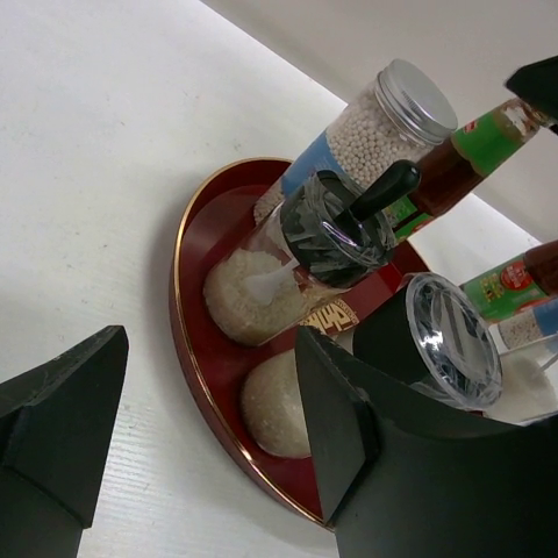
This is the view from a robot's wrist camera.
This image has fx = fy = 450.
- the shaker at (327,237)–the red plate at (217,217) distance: 5 inches.
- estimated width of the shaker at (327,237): 2 inches.
